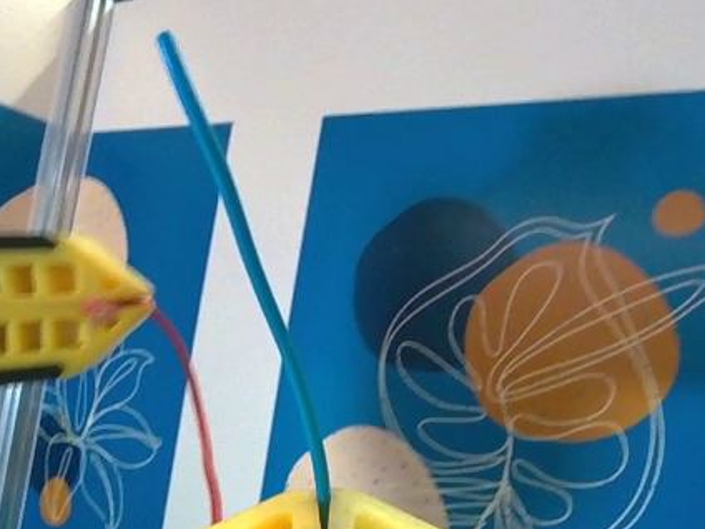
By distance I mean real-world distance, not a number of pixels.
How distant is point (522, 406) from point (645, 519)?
0.117 metres

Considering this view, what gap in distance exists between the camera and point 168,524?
68.9cm

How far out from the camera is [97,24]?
88.1 cm

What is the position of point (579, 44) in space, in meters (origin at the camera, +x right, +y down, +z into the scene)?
(0.190, -0.185, 0.566)

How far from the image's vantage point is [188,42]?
32.12 inches

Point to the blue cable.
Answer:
(258, 280)

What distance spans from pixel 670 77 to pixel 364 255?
0.957 feet

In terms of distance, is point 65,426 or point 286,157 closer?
point 286,157

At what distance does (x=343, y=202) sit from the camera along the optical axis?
0.654 m

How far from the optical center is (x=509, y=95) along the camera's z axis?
1.932 ft

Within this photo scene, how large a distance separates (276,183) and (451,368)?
278 mm

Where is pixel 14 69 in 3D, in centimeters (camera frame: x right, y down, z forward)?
(-43.3, -25.0, 81.9)

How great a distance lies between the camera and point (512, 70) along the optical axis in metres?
0.592

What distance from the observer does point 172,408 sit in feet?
2.353

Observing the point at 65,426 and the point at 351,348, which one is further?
the point at 65,426

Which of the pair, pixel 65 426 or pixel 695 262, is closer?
pixel 695 262

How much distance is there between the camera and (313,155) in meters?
0.685

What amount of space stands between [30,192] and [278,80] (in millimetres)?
379
